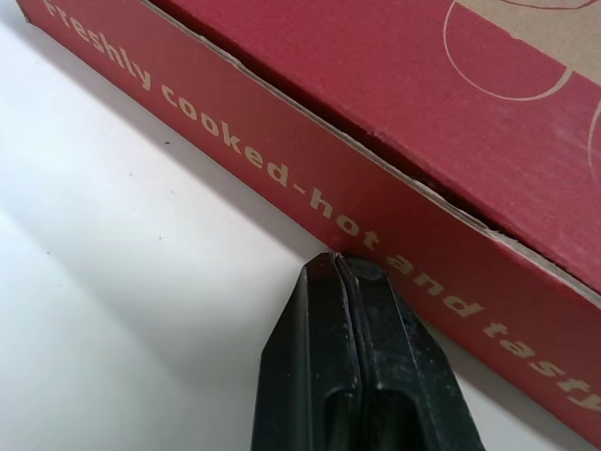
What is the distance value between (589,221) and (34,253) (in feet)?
0.400

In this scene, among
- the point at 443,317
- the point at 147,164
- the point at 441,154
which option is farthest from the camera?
the point at 147,164

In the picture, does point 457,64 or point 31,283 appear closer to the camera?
point 457,64

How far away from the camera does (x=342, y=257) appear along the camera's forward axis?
85 millimetres

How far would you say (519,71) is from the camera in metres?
0.077

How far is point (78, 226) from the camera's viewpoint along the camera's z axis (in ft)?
0.345

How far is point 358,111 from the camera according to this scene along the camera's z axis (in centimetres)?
6.9

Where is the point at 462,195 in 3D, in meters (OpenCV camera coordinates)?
(0.026, -0.005, 0.064)

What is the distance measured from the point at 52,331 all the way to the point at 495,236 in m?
0.098

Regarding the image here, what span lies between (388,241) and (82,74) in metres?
0.112

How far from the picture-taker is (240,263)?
0.345 feet

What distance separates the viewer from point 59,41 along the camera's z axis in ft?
0.428

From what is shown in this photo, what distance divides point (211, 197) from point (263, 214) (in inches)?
0.61

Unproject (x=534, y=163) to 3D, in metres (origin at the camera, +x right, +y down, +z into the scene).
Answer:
(0.040, -0.011, 0.068)

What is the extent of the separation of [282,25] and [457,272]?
0.057 metres

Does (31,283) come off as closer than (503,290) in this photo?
No

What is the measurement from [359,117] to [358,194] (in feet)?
0.050

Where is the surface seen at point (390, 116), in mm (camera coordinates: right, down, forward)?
(16, -19, 68)

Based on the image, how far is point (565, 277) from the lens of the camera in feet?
0.197

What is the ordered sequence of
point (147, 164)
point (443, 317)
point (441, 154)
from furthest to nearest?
point (147, 164), point (443, 317), point (441, 154)

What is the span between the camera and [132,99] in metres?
0.125

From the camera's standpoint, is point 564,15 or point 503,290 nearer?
point 503,290

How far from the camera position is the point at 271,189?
0.105 m
